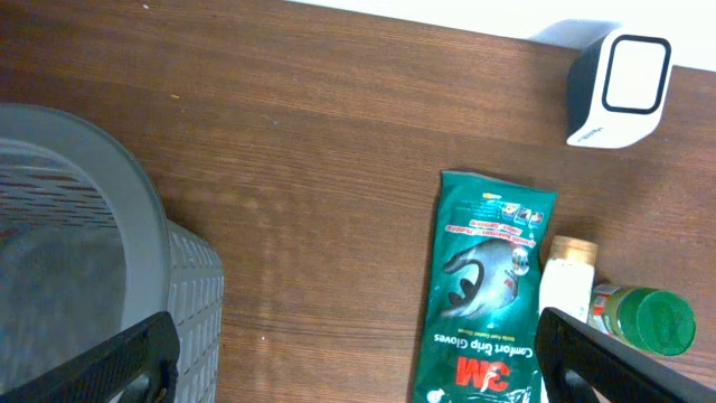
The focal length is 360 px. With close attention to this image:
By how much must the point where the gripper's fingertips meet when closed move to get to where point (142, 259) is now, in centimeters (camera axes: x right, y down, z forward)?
(-8.8, -1.0, 5.3)

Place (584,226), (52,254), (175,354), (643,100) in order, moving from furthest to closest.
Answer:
(584,226) → (643,100) → (52,254) → (175,354)

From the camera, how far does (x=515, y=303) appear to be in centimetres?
41.6

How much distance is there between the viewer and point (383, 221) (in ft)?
1.461

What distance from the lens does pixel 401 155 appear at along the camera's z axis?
461 millimetres

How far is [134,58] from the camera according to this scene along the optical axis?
45.1cm

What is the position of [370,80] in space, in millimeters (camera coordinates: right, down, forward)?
(15, -159, 473)

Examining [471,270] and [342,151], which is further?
[342,151]

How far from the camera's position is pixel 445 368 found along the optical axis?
408mm

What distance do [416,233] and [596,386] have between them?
0.375 metres

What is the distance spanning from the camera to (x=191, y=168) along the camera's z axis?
0.436 m

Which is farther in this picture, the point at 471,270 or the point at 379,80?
the point at 379,80

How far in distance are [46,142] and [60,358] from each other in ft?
1.127

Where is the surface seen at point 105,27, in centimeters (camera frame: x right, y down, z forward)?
(-32.1, -22.1, 45.5)

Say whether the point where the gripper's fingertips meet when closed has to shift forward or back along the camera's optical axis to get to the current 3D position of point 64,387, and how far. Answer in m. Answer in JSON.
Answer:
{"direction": "back", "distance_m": 0.036}

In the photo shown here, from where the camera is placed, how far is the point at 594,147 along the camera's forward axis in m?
0.484

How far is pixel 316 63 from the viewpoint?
0.471 metres

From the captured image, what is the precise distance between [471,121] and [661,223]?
28.6 centimetres

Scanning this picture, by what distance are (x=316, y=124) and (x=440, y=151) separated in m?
0.162

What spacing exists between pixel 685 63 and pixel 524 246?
0.364 meters

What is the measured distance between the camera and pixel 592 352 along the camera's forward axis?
0.244ft

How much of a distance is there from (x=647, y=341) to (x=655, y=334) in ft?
0.039

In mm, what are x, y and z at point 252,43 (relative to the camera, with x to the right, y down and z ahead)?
(-138, -206, 468)

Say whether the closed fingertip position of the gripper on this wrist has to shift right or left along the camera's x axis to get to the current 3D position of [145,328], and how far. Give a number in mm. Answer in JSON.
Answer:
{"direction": "left", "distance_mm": 47}

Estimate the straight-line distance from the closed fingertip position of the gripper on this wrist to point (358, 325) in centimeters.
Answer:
34.6

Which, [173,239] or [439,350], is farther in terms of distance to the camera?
[439,350]

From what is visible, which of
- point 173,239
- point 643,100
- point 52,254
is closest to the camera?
point 173,239
